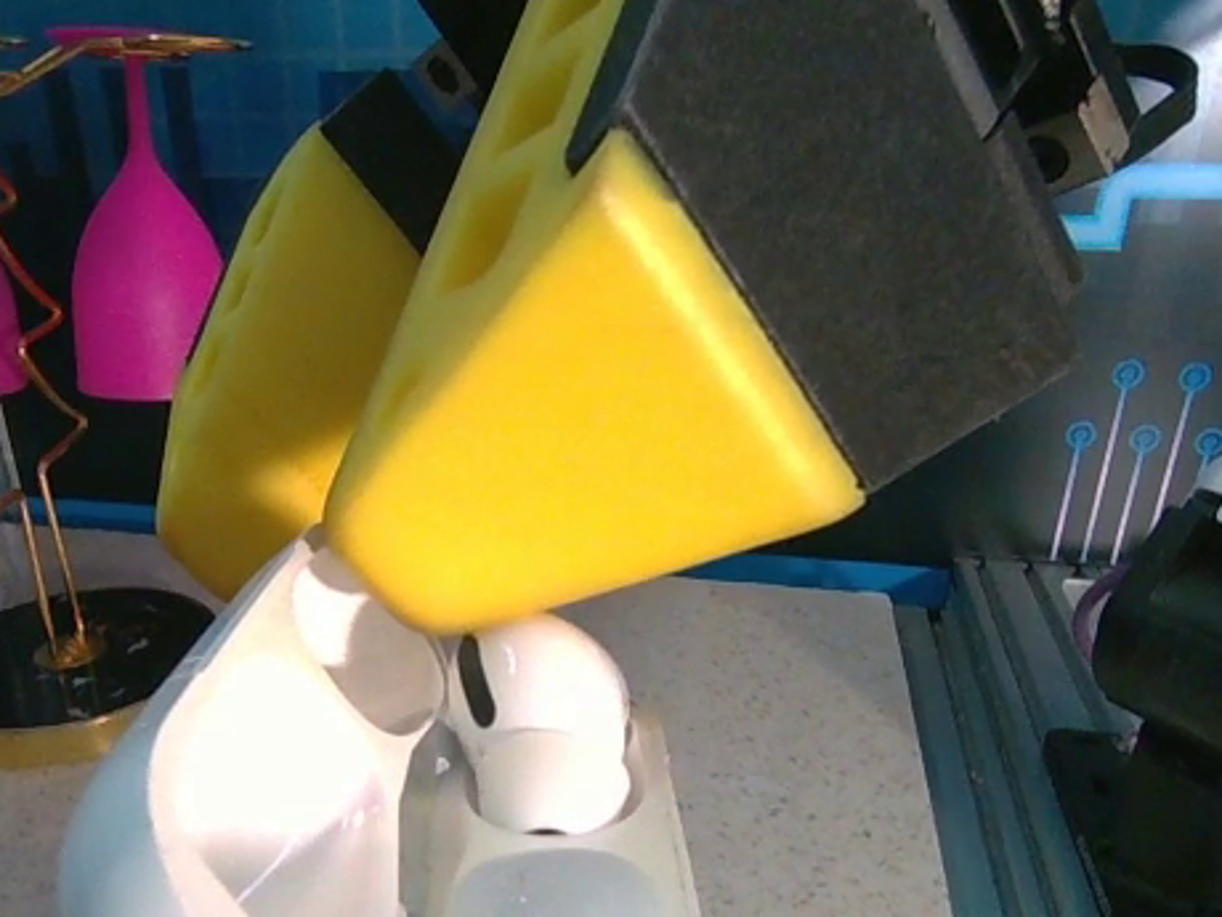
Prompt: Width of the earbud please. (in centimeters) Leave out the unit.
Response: 1.5

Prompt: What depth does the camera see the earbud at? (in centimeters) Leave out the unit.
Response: 8.3

